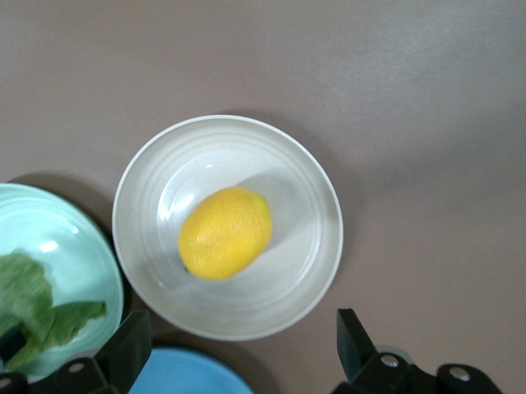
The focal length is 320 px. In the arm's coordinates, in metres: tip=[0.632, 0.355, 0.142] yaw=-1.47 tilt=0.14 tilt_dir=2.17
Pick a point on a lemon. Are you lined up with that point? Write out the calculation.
Lemon: pixel (227, 230)
Where the gripper would land: (268, 241)
Offset right in the image ≈ -0.024 m
Offset up in the image ≈ 0.025 m
Image right, in the arm's axes = (cos(yaw), sin(yaw)) = (cos(-1.47), sin(-1.47)) = (0.101, -0.995)
Image up, in the arm's axes = (-sin(yaw), cos(yaw)) = (0.995, 0.101)
Move = offset right * image right + offset up * image up = -0.024 * (0.101, -0.995) + 0.025 * (0.995, 0.101) = (0.022, 0.026) m
Goal = tip + move = (0.632, 0.355) + (0.022, 0.026) = (0.654, 0.381) m
Length of the move = sqrt(0.022^2 + 0.026^2) = 0.034 m
Lined up (within 0.02 m)? 0.034 >= 0.02, so no
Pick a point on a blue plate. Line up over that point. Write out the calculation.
Blue plate: pixel (173, 371)
Where the gripper would land: (268, 241)
Offset right in the image ≈ -0.095 m
Offset up in the image ≈ -0.134 m
Image right, in the arm's axes = (cos(yaw), sin(yaw)) = (cos(-1.47), sin(-1.47)) = (0.101, -0.995)
Image up, in the arm's axes = (-sin(yaw), cos(yaw)) = (0.995, 0.101)
Move = offset right * image right + offset up * image up = -0.095 * (0.101, -0.995) + (-0.134) * (0.995, 0.101) = (-0.143, 0.081) m
Goal = tip + move = (0.632, 0.355) + (-0.143, 0.081) = (0.489, 0.436) m
Length of the move = sqrt((-0.143)^2 + 0.081^2) = 0.164 m
Already lined up (within 0.02 m)? 0.164 >= 0.02, so no
